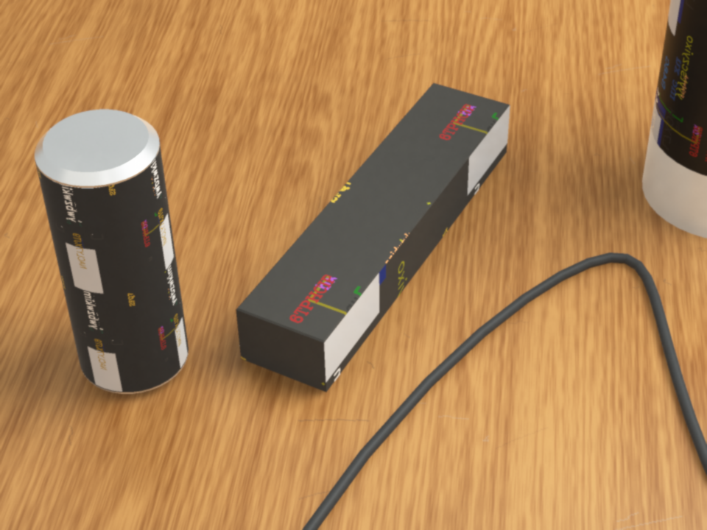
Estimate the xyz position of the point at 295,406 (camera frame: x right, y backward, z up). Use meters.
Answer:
(-0.027, -0.638, -0.067)

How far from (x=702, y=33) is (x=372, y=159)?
0.182m

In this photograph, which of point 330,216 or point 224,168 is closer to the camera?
point 330,216

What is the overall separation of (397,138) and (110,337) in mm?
208

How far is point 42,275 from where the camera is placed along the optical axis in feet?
2.331

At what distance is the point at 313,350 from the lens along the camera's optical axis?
62.8cm

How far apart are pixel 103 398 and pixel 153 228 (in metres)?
0.103

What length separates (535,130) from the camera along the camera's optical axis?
2.621ft

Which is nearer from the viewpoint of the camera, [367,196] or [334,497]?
[334,497]

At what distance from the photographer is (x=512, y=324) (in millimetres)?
677

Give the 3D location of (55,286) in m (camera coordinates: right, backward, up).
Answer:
(-0.156, -0.704, -0.011)

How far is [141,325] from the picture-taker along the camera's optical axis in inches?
24.17

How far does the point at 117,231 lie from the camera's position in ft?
1.886

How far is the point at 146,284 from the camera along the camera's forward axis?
60.1cm

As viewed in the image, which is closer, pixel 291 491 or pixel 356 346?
pixel 291 491

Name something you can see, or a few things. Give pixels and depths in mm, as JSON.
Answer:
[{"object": "box", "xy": [372, 238], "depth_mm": 675}]

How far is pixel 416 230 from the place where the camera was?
26.99 inches

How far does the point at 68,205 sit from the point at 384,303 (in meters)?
0.181
